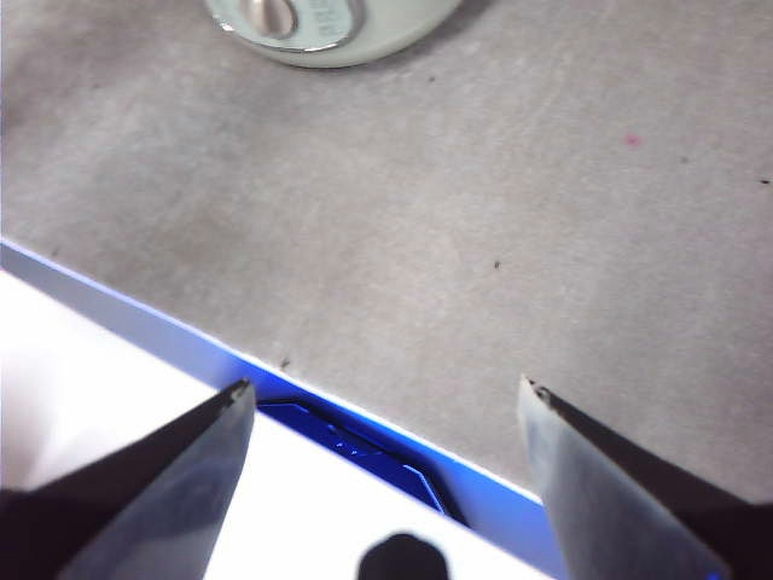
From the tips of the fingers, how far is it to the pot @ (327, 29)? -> around 0.318 meters
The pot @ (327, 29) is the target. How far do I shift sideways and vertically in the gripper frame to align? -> left: 0.046 meters, up: 0.102 meters
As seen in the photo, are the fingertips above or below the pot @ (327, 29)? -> below
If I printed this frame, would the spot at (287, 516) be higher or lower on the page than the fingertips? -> lower
